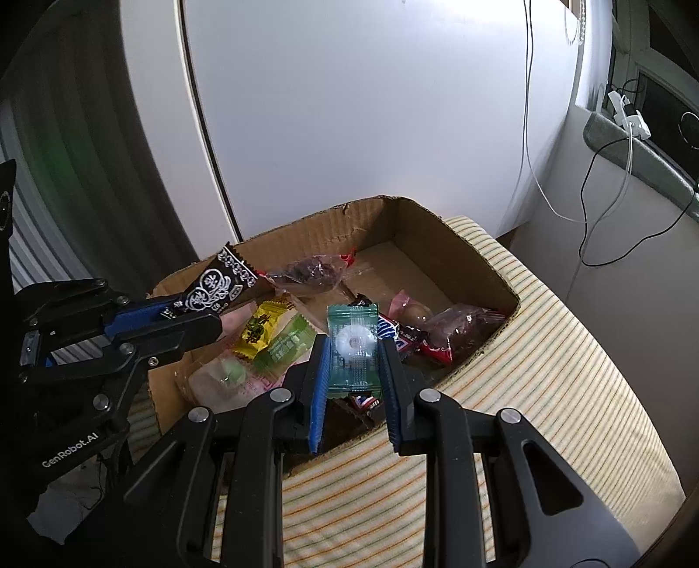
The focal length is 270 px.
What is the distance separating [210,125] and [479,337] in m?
0.245

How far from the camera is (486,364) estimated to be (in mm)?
203

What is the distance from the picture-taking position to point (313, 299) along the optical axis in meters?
0.247

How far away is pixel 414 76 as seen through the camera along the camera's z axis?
192 mm

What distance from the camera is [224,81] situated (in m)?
0.131

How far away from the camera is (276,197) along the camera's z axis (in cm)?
21.7

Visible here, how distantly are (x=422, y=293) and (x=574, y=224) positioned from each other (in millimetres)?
475

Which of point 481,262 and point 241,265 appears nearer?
point 241,265

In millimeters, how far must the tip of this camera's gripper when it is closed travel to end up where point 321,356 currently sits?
32

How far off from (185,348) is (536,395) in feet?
0.844

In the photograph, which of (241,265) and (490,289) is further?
(490,289)

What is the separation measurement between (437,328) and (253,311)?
0.157 m

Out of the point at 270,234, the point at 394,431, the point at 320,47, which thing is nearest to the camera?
the point at 394,431

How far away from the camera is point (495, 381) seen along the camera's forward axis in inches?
7.53

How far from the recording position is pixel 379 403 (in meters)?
0.140

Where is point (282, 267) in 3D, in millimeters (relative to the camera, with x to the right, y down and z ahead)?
(-63, -8, 246)

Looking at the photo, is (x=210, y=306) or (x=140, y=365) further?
(x=210, y=306)

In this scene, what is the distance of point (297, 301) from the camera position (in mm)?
198

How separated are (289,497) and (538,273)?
697 mm

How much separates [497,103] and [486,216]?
0.707ft

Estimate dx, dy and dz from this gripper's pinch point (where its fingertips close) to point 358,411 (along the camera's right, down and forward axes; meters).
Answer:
(0.003, 0.038, 0.006)

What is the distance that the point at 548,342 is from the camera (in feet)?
0.682

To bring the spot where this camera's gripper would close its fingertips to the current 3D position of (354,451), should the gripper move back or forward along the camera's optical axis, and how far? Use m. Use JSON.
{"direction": "forward", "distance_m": 0.032}

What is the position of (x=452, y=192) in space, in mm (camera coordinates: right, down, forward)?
(138, -113, 334)

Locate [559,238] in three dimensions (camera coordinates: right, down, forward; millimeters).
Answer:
(481, -86, 479)

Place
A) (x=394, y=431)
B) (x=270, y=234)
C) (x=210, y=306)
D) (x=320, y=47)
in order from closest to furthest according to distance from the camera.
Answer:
(x=394, y=431) < (x=210, y=306) < (x=320, y=47) < (x=270, y=234)

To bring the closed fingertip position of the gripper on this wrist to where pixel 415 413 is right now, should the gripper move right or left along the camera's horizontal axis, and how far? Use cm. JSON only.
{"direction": "right", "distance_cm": 1.9}
